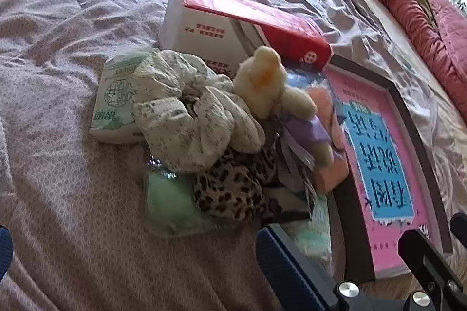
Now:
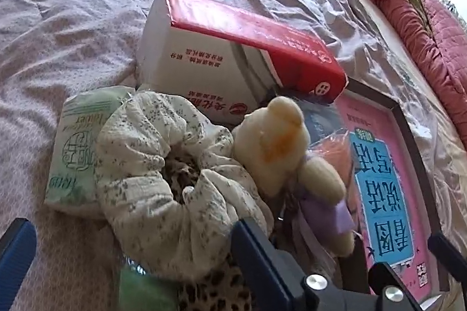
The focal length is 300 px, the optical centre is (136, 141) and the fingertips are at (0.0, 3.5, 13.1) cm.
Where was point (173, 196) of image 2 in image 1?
[188, 113]
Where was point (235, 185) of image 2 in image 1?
[231, 102]
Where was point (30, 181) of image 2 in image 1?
[78, 120]
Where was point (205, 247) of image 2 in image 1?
[210, 136]
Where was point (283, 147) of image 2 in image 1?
[266, 78]
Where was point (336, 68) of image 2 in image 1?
[321, 41]
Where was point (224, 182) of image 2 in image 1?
[221, 95]
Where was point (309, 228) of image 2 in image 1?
[293, 139]
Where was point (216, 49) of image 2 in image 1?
[219, 24]
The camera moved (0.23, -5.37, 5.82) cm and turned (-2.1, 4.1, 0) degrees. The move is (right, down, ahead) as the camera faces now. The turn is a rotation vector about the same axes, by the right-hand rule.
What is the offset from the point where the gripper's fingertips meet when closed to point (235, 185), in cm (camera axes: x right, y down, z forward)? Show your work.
In image 1: (231, 102)
Lens distortion: small
With the camera's turn undone = (231, 102) rotated by (2.1, -4.1, 0) degrees = (208, 92)
Disparity in y = 92 - 185 = -93 px
Pixels from centre = 92 - 141 = -49 px
Depth = (focal length * move down - pixels from centre * move ahead) / disparity = (300 * (-5.37) - (-49) * 5.82) / (-93) = (-1611 - (-285.18)) / (-93) = -1325.82 / (-93) = 14.3 cm
Right of the camera ≈ 4.9 cm
Down from the camera ≈ 2.2 cm
Offset = (right, down, depth) - fingertips = (4.9, 2.2, 14.3) - (0.0, 3.5, 13.1) = (4.9, -1.3, 1.2) cm
Between the fingers? maybe
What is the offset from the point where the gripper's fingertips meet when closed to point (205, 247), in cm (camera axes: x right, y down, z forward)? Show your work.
In image 1: (210, 136)
Lens distortion: small
With the camera's turn undone = (210, 136) rotated by (2.1, -4.1, 0) degrees = (188, 125)
Disparity in y = 125 - 247 = -122 px
Pixels from centre = 125 - 141 = -16 px
Depth = (focal length * move down - pixels from centre * move ahead) / disparity = (300 * (-5.37) - (-16) * 5.82) / (-122) = (-1611 - (-93.12)) / (-122) = -1517.88 / (-122) = 12.4 cm
Right of the camera ≈ 3.1 cm
Down from the camera ≈ 4.8 cm
Offset = (right, down, depth) - fingertips = (3.1, 4.8, 12.4) - (0.0, 3.5, 13.1) = (3.1, 1.3, -0.7) cm
Between the fingers? maybe
